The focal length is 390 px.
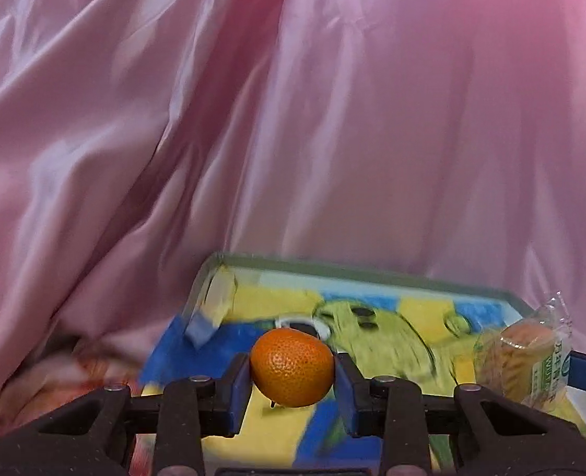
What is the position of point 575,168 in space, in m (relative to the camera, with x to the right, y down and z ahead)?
(0.409, -0.111, 0.456)

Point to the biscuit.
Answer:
(526, 361)

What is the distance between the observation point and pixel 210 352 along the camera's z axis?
28.2 centimetres

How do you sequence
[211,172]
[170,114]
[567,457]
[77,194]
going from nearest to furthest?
1. [567,457]
2. [77,194]
3. [170,114]
4. [211,172]

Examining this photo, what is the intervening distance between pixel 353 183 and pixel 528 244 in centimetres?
29.1

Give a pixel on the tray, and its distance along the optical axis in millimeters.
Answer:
(393, 275), 407 millimeters

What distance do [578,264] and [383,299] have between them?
1.086 ft

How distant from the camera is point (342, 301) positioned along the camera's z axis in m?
0.392

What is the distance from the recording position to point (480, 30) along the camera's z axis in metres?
0.375

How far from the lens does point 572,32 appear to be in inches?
15.83

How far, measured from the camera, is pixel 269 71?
1.102ft

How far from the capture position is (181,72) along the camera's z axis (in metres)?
0.325

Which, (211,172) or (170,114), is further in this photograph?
(211,172)

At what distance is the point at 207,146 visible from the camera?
0.369 metres

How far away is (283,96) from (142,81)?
0.139 m

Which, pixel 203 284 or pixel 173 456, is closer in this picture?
pixel 173 456

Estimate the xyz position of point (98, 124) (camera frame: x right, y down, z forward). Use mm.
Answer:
(-172, -104, 307)

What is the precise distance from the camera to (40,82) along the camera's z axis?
0.874 ft
